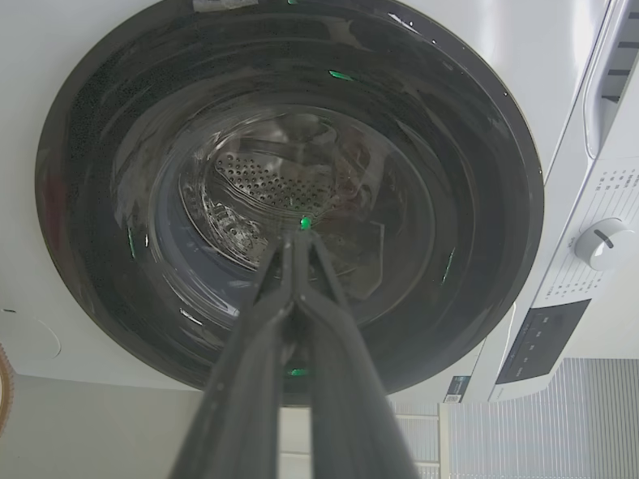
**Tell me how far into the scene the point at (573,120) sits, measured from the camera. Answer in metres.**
0.364 metres

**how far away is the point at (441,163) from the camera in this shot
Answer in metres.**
0.370 metres

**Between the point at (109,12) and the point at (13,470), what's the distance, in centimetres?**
76.1 centimetres

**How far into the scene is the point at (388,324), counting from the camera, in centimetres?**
48.5 centimetres

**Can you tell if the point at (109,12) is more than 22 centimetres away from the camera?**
yep

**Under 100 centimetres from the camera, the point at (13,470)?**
yep

